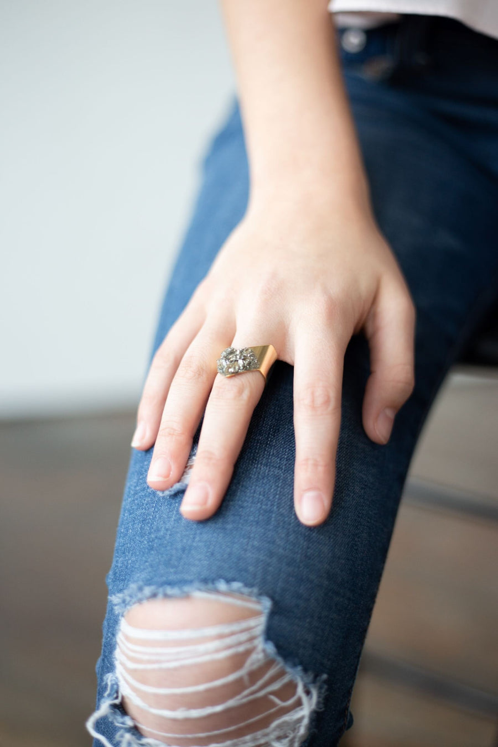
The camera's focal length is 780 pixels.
### Give the true size of the ring setting along its longest axis.
Probably 0.9 in.

### Quick one: depth of the ring setting?
I'd say 11.6 in.

